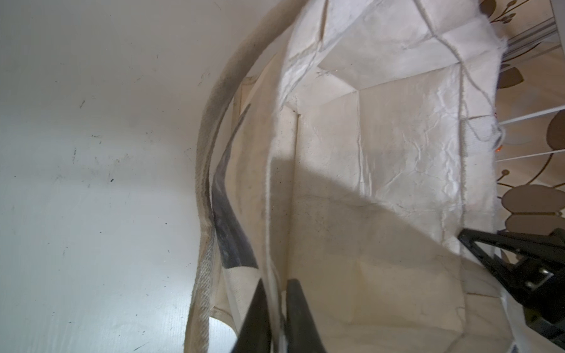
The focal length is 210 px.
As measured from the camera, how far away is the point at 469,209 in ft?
0.87

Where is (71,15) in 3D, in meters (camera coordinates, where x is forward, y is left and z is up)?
(0.294, 0.303, 0.216)

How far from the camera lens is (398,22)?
15.1 centimetres

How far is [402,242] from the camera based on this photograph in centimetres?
29.3

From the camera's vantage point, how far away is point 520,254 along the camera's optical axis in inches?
9.40

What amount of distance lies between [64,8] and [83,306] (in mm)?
383

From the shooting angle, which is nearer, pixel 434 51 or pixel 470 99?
pixel 434 51

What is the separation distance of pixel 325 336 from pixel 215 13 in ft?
1.78

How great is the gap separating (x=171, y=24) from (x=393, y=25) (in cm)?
37.6

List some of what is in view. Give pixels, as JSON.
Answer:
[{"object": "strap handle", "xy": [205, 165]}, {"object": "hem", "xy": [268, 212]}]

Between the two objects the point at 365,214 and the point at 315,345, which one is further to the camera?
the point at 365,214

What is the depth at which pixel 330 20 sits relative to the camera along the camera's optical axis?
0.309ft

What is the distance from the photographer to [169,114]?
33.9 cm

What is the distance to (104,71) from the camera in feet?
0.99

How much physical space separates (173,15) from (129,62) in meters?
0.12

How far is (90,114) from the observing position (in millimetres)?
288

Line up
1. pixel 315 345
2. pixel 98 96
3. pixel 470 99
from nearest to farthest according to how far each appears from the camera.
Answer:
1. pixel 315 345
2. pixel 470 99
3. pixel 98 96

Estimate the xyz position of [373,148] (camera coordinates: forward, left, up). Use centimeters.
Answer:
(29.5, -12.5, 3.7)
